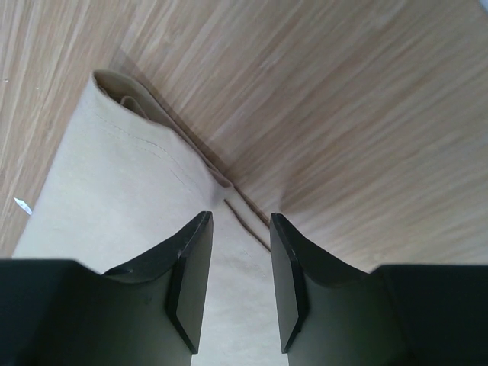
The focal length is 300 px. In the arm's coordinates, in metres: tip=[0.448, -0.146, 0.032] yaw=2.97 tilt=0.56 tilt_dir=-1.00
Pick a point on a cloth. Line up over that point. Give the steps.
Cloth: at (127, 181)
Spot straight below the gripper: (249, 205)
Offset right in the picture ≈ -0.075 m
Offset up in the picture ≈ 0.003 m
Picture right, in the arm's axes = (cos(yaw), sin(yaw)) = (cos(2.97), sin(2.97)) = (-0.985, 0.171)
Picture up, in the arm's axes = (-sin(yaw), cos(yaw)) = (-0.171, -0.985)
Move = offset right · picture right + offset up · picture up = -0.075 · (-0.985, 0.171) + 0.003 · (-0.171, -0.985) = (0.073, -0.016) m
Target = tip + move = (0.448, -0.146) + (0.073, -0.016) = (0.521, -0.162) m
Length of the move = √(0.073² + (-0.016)²) = 0.075 m
Lined up already (within 0.02 m)? 0.075 ≥ 0.02, so no
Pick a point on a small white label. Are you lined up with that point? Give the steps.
Small white label: at (24, 206)
Spot straight below the gripper: (249, 205)
Offset right in the picture ≈ -0.205 m
Offset up in the picture ≈ -0.051 m
Picture right, in the arm's axes = (cos(yaw), sin(yaw)) = (cos(2.97), sin(2.97)) = (-0.985, 0.171)
Picture up, in the arm's axes = (-sin(yaw), cos(yaw)) = (-0.171, -0.985)
Move = offset right · picture right + offset up · picture up = -0.205 · (-0.985, 0.171) + (-0.051) · (-0.171, -0.985) = (0.211, 0.015) m
Target = tip + move = (0.448, -0.146) + (0.211, 0.015) = (0.659, -0.131) m
Length of the move = √(0.211² + 0.015²) = 0.212 m
Lined up (within 0.02 m)? 0.212 ≥ 0.02, so no
